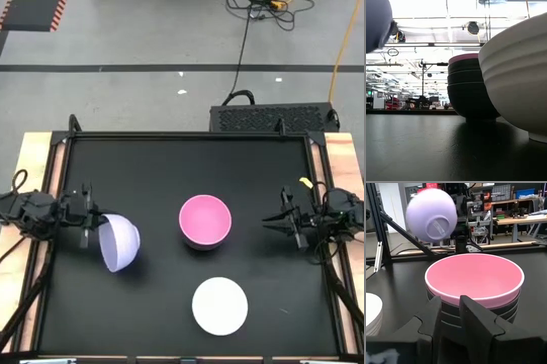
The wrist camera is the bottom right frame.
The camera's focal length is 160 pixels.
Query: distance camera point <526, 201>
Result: 3656 mm.
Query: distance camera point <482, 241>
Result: 2549 mm.
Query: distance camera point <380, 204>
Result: 663 mm.
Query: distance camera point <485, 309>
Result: 83 mm.
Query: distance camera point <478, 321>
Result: 73 mm.
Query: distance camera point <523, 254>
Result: 706 mm.
